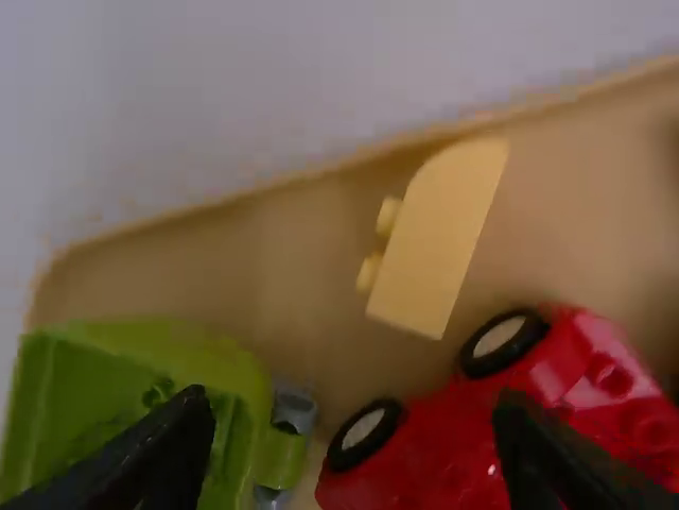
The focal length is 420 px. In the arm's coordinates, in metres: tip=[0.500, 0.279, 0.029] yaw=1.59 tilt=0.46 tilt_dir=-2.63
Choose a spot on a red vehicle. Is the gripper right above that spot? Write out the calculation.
Red vehicle: at (425, 454)
Spot straight below the gripper: (379, 356)
Error right in the picture ≈ 0.017 m
Error up in the picture ≈ -0.019 m
Picture right, in the arm's axes = (cos(yaw), sin(yaw)) = (cos(1.59), sin(1.59)) = (-0.019, 1.000)
Picture up, in the arm's axes = (-sin(yaw), cos(yaw)) = (-1.000, -0.019)
Move = error right × picture right + error up × picture up = 0.017 × (-0.019, 1.000) + (-0.019) × (-1.000, -0.019) = (0.019, 0.017) m
Goal = tip + move = (0.500, 0.279) + (0.019, 0.017) = (0.519, 0.296) m
Length of the move = √(0.019² + 0.017²) = 0.025 m
Lined up (within 0.02 m)? 0.025 ≥ 0.02, so no
